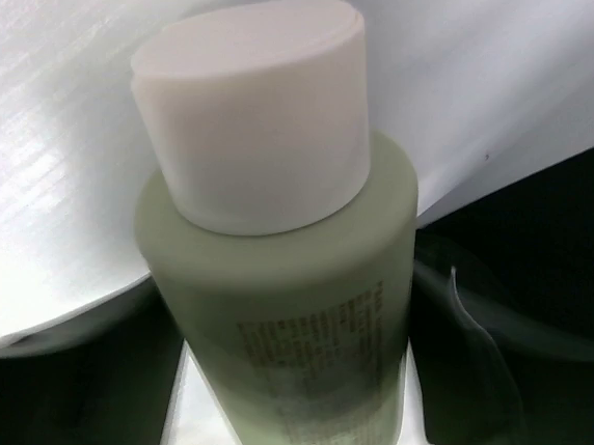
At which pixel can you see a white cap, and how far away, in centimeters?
(254, 108), 6.8 centimeters

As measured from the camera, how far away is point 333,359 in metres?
0.096

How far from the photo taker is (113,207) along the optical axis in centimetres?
12.8

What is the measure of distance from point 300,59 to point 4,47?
0.077 m

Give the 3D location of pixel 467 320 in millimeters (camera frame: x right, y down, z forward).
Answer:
(37, 21, 87)

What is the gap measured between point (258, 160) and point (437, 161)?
0.108 metres

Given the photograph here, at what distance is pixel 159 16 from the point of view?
10.1 centimetres

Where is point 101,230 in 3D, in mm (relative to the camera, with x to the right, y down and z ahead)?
(-63, 3, 131)

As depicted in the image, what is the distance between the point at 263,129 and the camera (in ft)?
0.230

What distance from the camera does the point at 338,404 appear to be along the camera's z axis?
10.9 centimetres

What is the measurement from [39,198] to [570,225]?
0.704 feet

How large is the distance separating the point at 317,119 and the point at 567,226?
6.63 inches

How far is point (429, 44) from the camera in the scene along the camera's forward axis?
0.424 ft

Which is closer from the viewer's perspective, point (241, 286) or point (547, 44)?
point (241, 286)

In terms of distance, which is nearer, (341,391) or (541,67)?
(341,391)

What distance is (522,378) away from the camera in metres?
0.063

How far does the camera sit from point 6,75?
0.324 ft

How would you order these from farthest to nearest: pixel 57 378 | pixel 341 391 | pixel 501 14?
pixel 501 14 → pixel 341 391 → pixel 57 378
